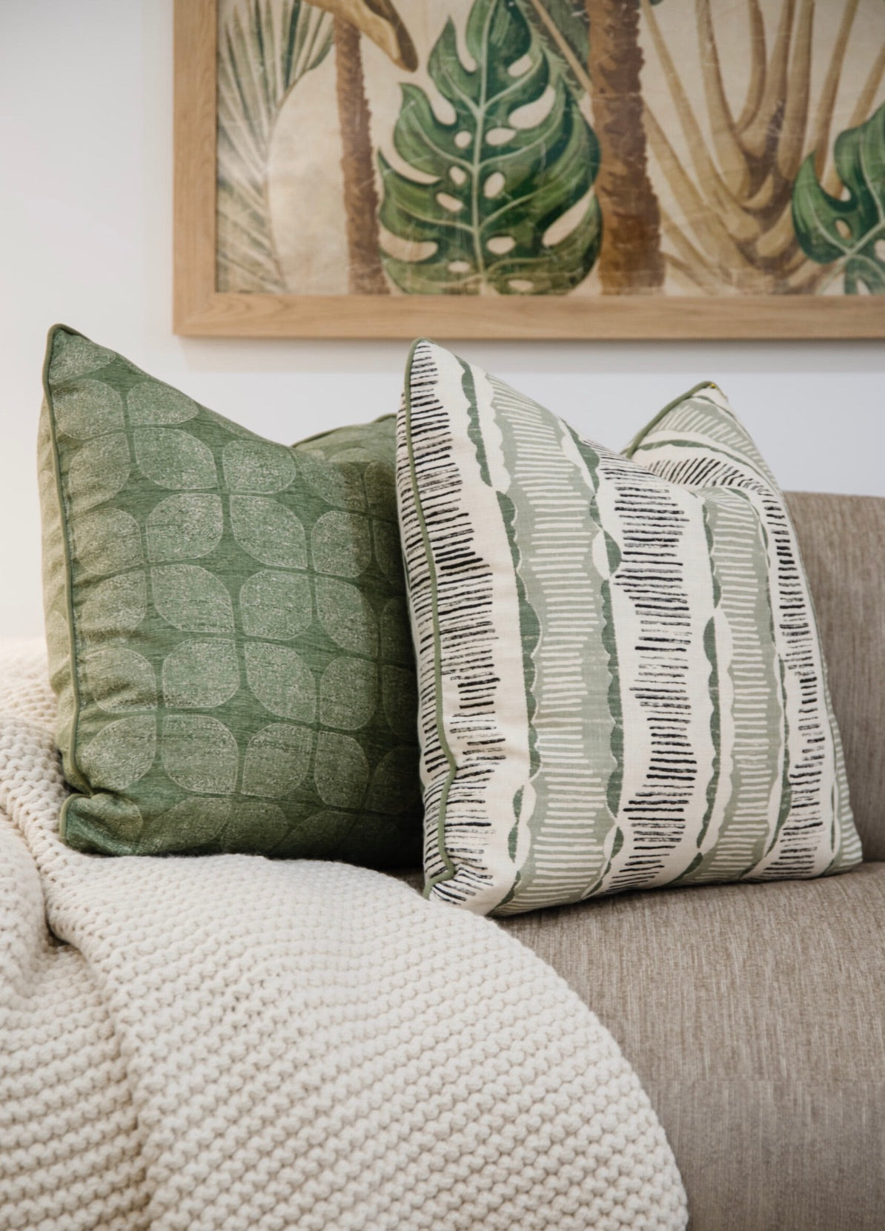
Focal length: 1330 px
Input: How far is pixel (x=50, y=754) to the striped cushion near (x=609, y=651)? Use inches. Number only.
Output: 19.1
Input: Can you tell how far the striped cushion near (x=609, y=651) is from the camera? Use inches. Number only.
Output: 43.5
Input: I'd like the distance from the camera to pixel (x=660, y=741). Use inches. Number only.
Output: 43.2
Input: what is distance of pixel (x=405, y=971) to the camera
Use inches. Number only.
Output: 37.8
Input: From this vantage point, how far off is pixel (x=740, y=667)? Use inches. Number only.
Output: 44.9
